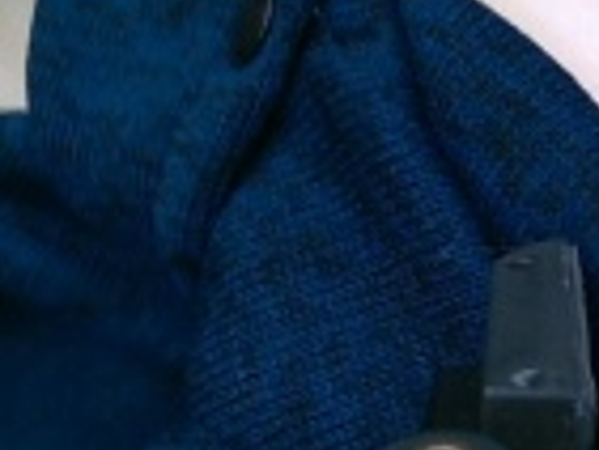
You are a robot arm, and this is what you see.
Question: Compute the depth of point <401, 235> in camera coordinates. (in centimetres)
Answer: The distance between the lens and point <401, 235> is 10.3 centimetres.

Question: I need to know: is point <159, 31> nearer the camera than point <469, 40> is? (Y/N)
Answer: N

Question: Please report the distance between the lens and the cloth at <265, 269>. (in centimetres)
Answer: As far as I can tell, the cloth at <265, 269> is 10.9 centimetres from the camera.

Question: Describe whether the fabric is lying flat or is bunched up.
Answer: bunched up, with folds

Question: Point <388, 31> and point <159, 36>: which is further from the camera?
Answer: Comparing how far point <388, 31> and point <159, 36> are from the camera, the farther is point <159, 36>.

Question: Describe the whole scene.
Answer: A blue knitted fabric flecked with darker tones fills most of the view, with deep creases running through it. A dark grey, block-shaped gripper part is at the lower right, and small patches of a pale background show in the upper corners.

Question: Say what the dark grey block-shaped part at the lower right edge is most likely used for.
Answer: gripping objects

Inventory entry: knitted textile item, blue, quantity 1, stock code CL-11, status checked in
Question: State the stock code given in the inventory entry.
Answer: The stock code is CL-11.

